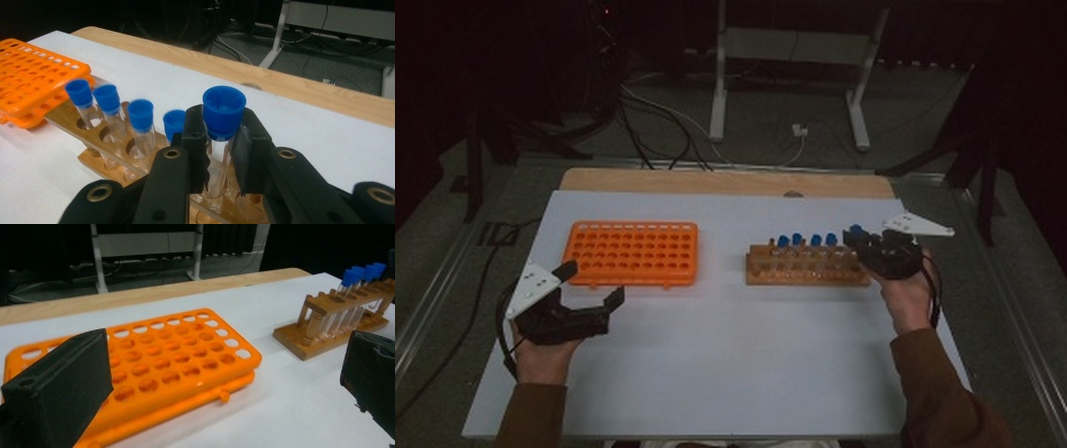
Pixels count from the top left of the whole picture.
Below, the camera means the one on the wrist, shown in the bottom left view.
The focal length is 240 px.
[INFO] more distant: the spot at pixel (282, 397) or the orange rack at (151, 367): The spot at pixel (282, 397)
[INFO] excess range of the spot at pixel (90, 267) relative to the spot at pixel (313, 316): 175.6 cm
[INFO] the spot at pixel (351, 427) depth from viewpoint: 26.2 cm
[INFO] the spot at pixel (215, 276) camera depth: 215.5 cm
